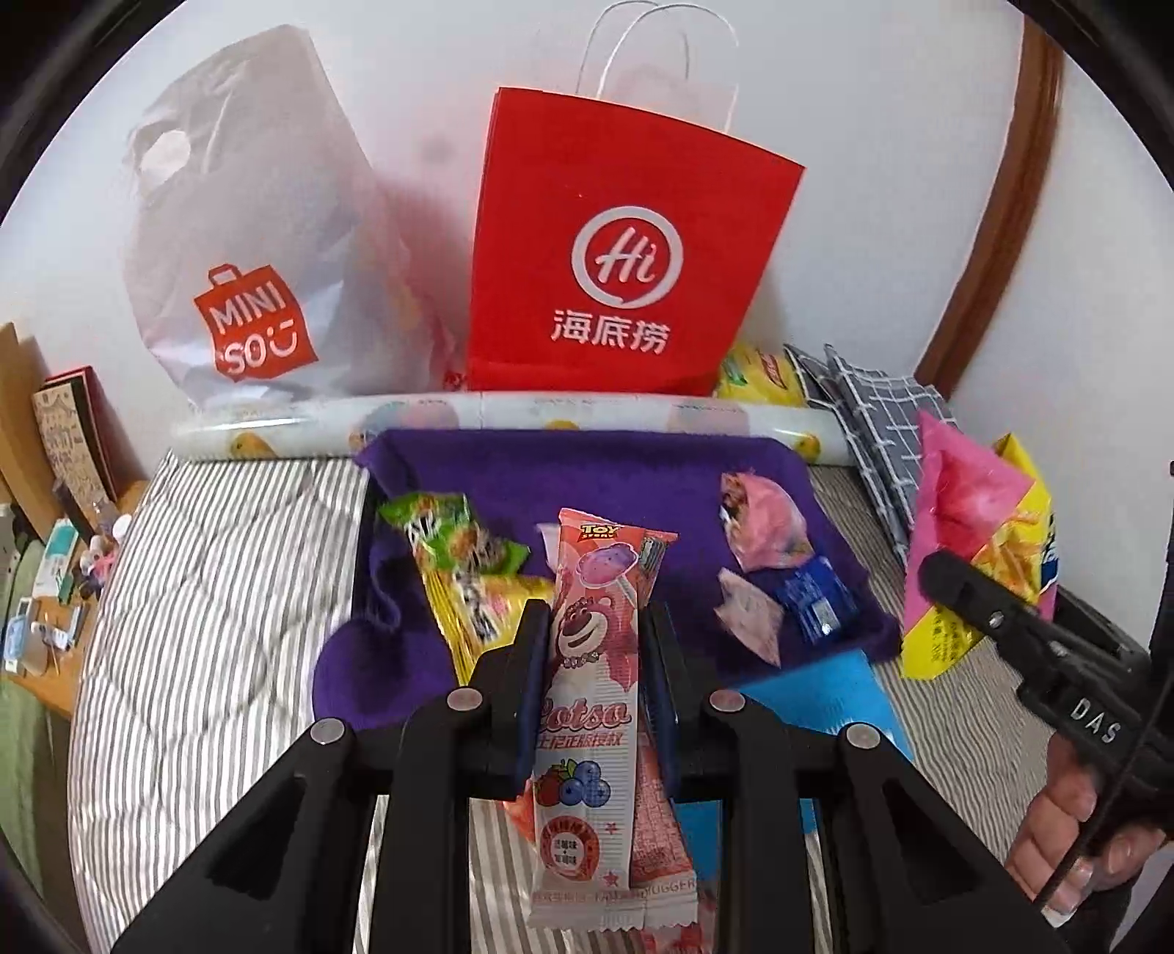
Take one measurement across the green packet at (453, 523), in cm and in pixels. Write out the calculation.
Real size ≈ 4.1 cm
Edge pixels: (452, 570), (455, 494)
Size in the image = √((455 − 452)² + (570 − 494)²) = 76 px
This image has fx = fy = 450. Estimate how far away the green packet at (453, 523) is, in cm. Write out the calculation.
Depth = focal length × real size / size in the image = 450 × 4.1 / 76 = 24.3 cm
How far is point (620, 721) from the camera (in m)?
0.090
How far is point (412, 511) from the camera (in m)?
0.236
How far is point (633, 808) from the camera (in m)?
0.077
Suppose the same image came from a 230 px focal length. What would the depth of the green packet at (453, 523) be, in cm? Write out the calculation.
Depth = focal length × real size / size in the image = 230 × 4.1 / 76 = 12.4 cm
